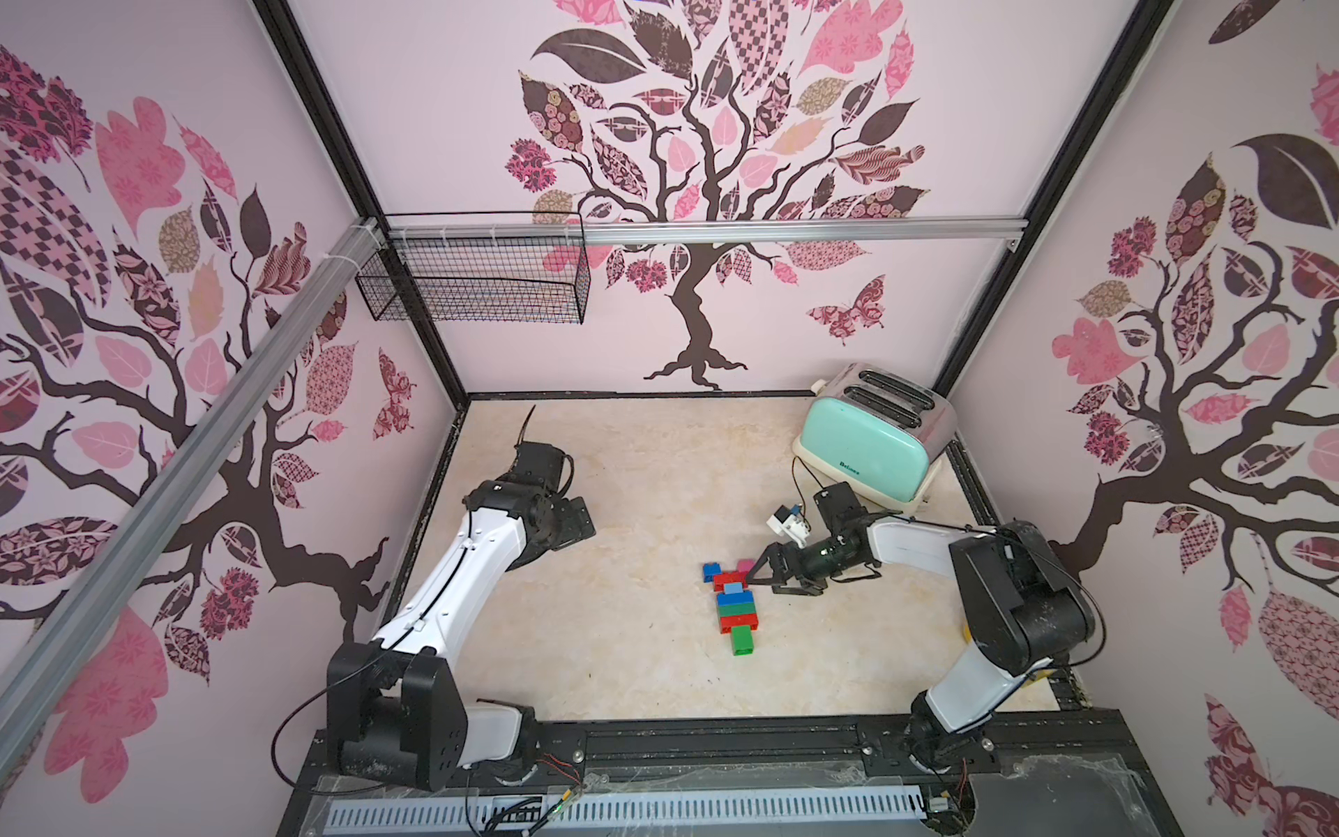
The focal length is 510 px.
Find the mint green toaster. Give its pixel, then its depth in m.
(885, 436), 0.922 m
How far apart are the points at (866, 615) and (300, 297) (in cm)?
103.9
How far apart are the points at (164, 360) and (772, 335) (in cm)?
100.6
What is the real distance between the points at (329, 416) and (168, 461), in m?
0.271
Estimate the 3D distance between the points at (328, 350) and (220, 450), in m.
0.278
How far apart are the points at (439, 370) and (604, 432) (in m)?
0.403
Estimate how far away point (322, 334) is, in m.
0.798
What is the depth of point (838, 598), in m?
0.915
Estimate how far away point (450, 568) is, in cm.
49.4
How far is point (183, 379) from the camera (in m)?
0.574
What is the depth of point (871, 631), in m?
0.882
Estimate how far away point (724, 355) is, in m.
1.213
